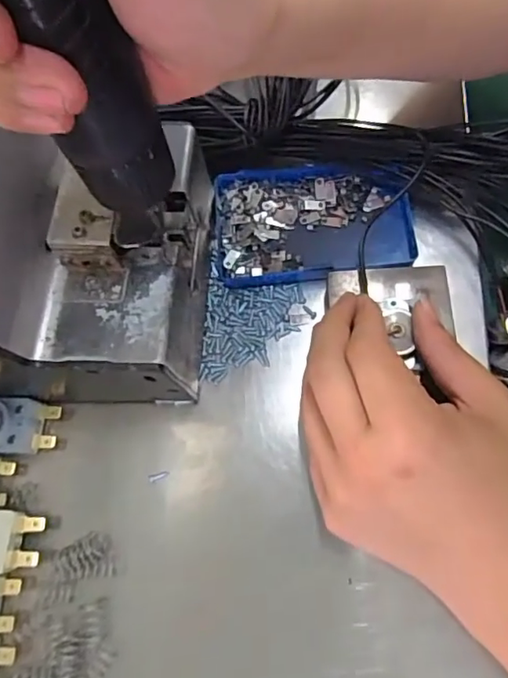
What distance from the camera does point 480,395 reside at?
238mm

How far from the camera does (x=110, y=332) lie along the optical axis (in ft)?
0.784

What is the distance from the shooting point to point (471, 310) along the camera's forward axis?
30.2 cm

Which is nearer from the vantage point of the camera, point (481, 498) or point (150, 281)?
point (481, 498)

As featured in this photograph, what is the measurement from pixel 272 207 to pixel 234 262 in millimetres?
43

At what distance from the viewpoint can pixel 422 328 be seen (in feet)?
0.835

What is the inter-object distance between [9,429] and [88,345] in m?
0.090

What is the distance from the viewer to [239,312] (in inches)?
12.42

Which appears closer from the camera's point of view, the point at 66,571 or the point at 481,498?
the point at 481,498

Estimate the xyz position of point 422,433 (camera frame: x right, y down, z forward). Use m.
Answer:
(0.065, 0.034, 0.208)

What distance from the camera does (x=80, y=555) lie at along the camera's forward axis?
0.288 meters

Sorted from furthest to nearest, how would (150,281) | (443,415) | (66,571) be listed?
(66,571) → (150,281) → (443,415)

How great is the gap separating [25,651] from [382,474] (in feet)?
0.622

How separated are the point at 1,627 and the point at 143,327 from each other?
158 mm

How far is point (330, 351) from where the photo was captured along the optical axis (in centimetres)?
24.3

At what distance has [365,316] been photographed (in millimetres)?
253

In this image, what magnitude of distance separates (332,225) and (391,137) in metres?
0.062

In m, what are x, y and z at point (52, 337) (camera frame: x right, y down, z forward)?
(-0.081, -0.004, 0.241)

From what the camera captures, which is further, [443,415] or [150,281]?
[150,281]

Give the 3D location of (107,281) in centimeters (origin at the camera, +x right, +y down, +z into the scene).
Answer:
(-6.1, -2.8, 24.4)

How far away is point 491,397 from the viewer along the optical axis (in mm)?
238

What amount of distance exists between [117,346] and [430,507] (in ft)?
0.460

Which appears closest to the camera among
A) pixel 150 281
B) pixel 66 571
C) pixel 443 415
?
pixel 443 415
